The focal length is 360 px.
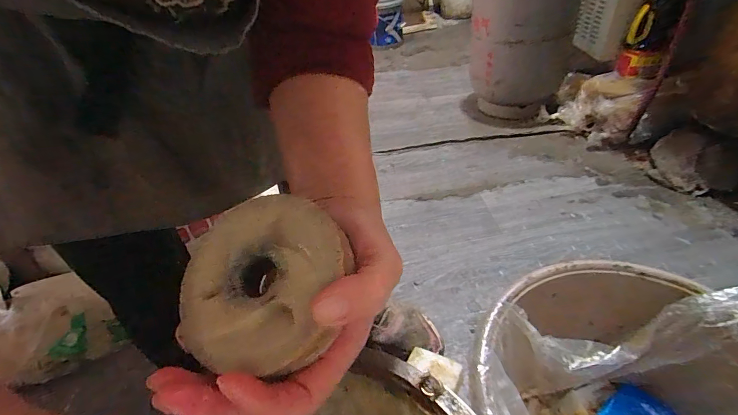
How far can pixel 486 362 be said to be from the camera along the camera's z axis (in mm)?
325

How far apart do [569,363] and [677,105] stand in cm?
86.0

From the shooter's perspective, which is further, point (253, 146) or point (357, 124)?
point (253, 146)

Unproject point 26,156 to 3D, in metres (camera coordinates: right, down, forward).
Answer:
(-0.318, -0.047, 0.332)

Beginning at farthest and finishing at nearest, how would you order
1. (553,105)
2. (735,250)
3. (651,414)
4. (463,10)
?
(463,10) > (553,105) > (735,250) > (651,414)

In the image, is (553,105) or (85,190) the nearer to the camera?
(85,190)

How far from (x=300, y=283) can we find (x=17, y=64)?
1.147 feet

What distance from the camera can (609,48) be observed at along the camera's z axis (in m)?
1.05

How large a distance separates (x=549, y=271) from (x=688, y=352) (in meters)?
0.15

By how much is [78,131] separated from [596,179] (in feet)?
3.40

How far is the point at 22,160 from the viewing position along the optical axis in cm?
33.2

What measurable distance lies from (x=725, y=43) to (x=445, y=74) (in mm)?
1032

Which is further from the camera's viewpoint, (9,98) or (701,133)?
(701,133)

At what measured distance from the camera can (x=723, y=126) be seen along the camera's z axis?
2.618 feet

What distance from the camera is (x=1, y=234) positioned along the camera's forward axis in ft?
1.09

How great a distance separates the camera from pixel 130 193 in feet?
1.20

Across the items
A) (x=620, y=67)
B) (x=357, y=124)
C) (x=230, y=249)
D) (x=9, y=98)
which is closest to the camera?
(x=230, y=249)

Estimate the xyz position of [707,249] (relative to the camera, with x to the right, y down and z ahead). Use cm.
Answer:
(69.1, 8.6, 73.1)

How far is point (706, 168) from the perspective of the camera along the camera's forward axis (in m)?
0.85

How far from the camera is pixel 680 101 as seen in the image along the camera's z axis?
2.868 feet

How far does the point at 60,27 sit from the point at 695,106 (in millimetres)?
1158

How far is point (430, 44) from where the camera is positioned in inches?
76.23

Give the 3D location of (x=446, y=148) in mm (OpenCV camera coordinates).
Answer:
(255, -194, 1178)
